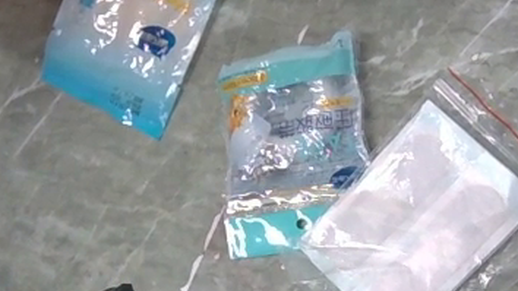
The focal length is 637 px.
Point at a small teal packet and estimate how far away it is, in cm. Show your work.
Location: (291, 141)
Edge pixels: (280, 50), (303, 233)
Size in pixels = sqrt((303 - 280)^2 + (233 - 50)^2) = 184 px
Real size: about 8.7 cm
Distance = focal length * real size / size in pixels = 637 * 8.7 / 184 = 30.1 cm
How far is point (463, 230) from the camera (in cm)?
26.9
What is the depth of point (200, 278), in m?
0.320
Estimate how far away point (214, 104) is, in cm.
32.8
